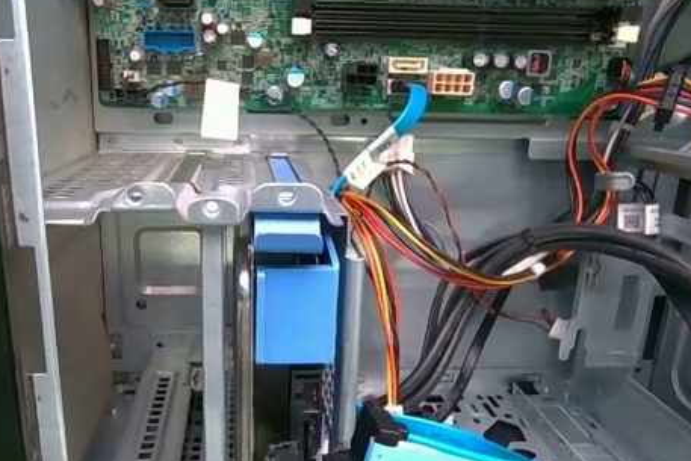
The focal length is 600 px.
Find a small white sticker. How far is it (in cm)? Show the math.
Position in the image: (223, 94)
Opposite edges: (218, 138), (224, 82)
Size in pixels = √((224 − 218)² + (138 − 82)²) = 56 px
Real size ≈ 2.2 cm
Depth = focal length × real size ÷ size in pixels = 600 × 2.2 ÷ 56 = 23.6 cm
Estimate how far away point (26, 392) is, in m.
0.146
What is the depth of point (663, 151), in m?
0.250
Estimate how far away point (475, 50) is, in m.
0.271
